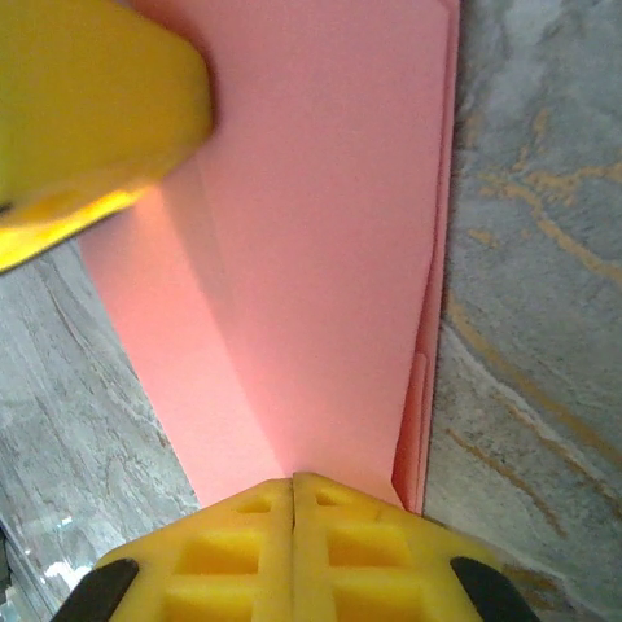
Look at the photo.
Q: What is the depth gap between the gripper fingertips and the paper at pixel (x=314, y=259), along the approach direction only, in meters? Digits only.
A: 0.006
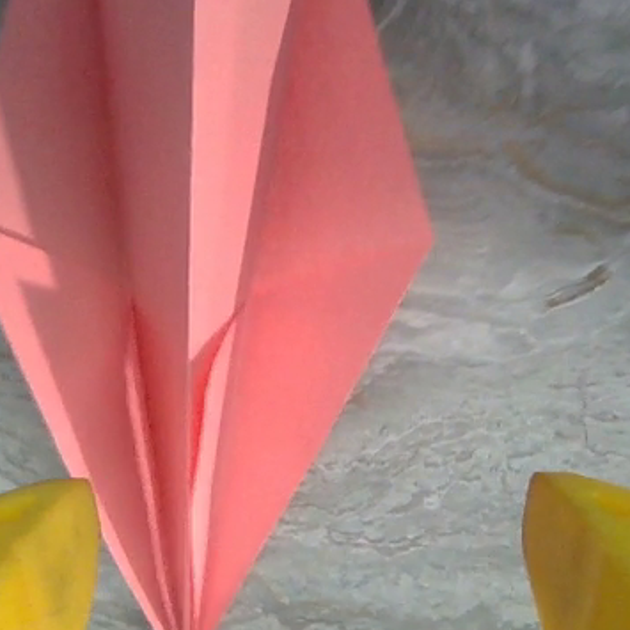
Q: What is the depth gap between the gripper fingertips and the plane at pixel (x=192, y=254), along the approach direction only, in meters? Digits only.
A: 0.073
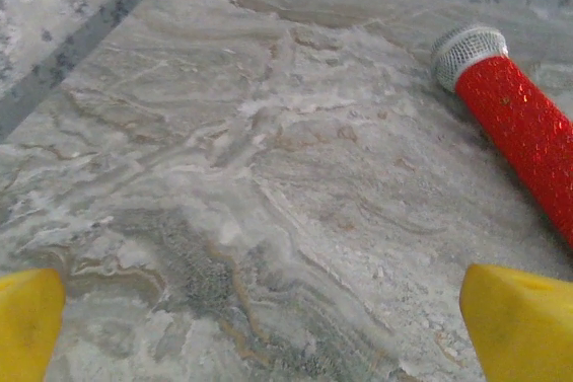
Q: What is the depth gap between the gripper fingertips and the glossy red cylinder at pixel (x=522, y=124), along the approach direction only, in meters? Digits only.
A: 0.145
